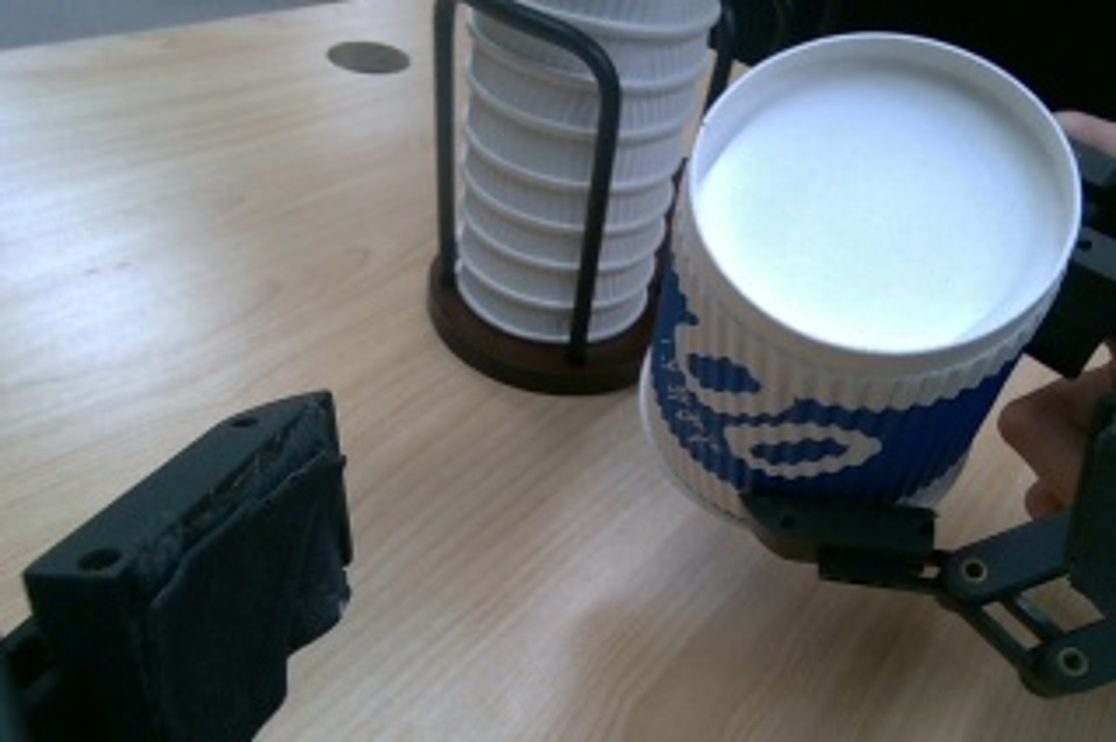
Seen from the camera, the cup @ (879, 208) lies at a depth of 120 mm.
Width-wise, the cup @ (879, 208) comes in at 59 mm.
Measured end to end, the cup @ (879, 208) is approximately 85 mm.
